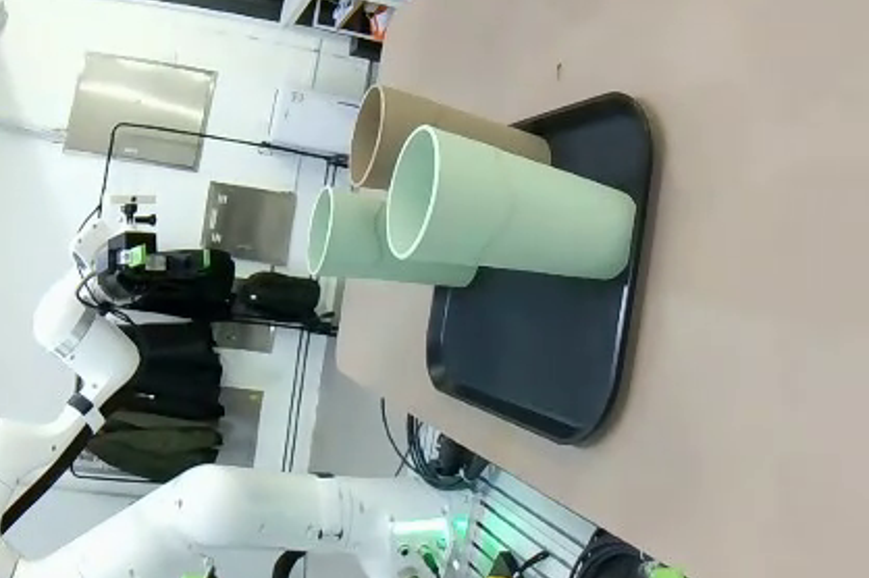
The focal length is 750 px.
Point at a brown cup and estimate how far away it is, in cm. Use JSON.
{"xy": [391, 115], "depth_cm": 55.1}
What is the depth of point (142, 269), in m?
0.960
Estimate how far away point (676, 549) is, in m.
0.432
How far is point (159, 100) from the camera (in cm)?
398.3
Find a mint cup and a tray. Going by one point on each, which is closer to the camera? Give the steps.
Mint cup: pixel (470, 204), depth ≈ 43.9 cm
Tray: pixel (529, 346), depth ≈ 62.8 cm
Comparison: 43.9 < 62.8
Answer: mint cup
